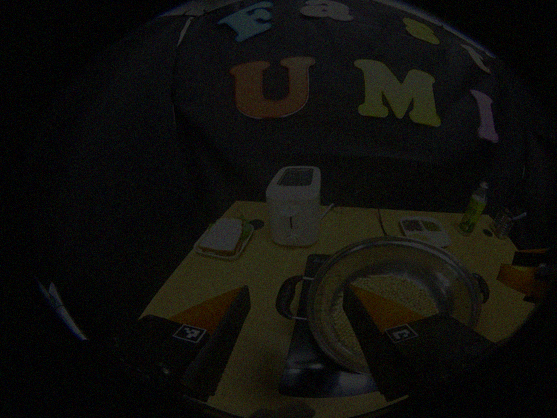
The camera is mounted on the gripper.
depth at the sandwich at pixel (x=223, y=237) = 17.2 in
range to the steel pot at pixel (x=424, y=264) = 9.5 in
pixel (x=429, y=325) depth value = 2.1 in
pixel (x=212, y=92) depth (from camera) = 20.7 in
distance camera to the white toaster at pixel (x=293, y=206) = 15.2 in
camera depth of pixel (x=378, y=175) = 22.3 in
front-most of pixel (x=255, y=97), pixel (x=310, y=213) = Pixel (x=310, y=213)
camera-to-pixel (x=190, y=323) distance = 3.2 in
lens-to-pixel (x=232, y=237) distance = 17.0 in
